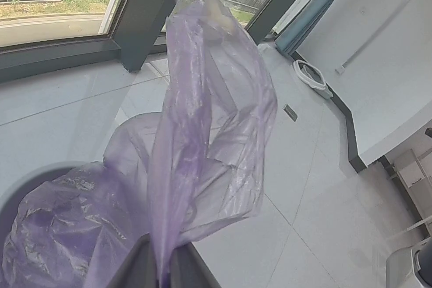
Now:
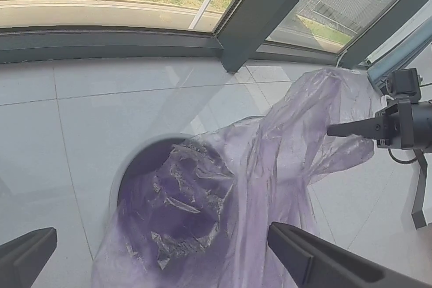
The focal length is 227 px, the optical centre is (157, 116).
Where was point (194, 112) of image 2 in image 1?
[98, 124]
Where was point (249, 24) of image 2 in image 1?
[141, 18]
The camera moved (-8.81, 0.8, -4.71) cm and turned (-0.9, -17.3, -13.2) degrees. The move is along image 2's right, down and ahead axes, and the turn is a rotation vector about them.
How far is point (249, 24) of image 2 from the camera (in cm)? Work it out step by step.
In image 1: (141, 18)
Lens distortion: too large to triangulate
Depth ≈ 72.9 cm
